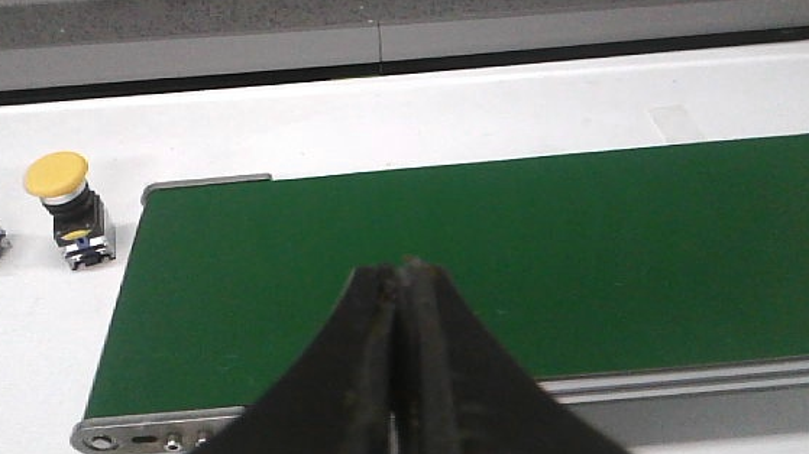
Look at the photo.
I'd like to know the width of the yellow button at [55, 175]. (in centimetres) Digits only.
=> 3.6
Can you tell how far the yellow button at [55, 175] is from the camera (centimetres)? Digits only.
=> 44.1
